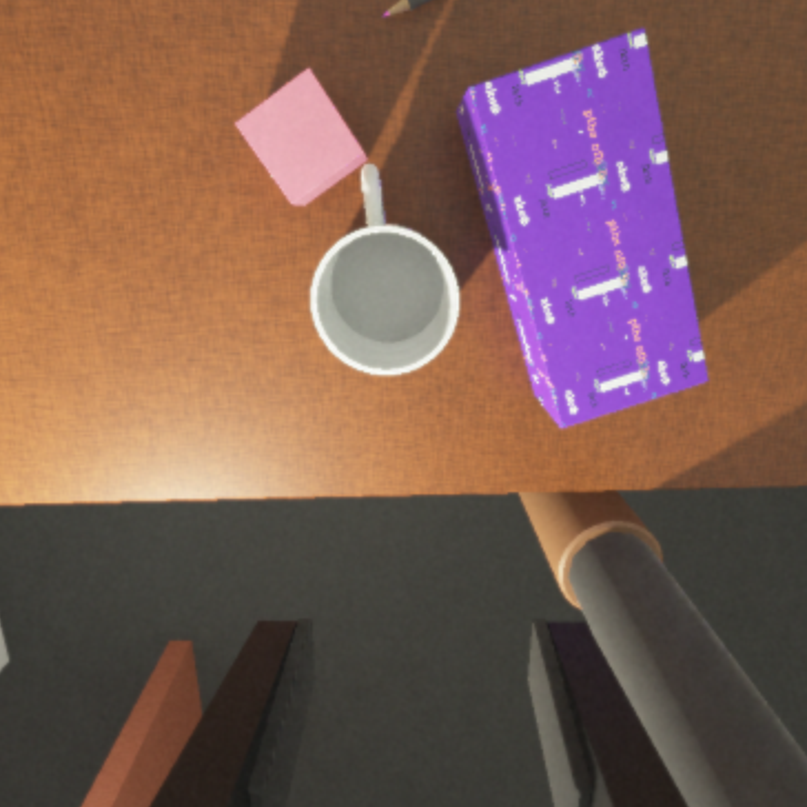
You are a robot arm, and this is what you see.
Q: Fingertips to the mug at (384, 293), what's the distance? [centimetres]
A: 36.9 centimetres from the fingertips.
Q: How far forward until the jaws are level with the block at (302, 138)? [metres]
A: Looks like 0.318 metres.
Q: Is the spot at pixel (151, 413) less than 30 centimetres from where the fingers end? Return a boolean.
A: false
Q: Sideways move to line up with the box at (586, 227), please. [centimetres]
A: Something like 9.6 centimetres to the right.
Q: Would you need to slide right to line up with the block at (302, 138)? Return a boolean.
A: false
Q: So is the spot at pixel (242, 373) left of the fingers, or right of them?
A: Left, judging by the image.
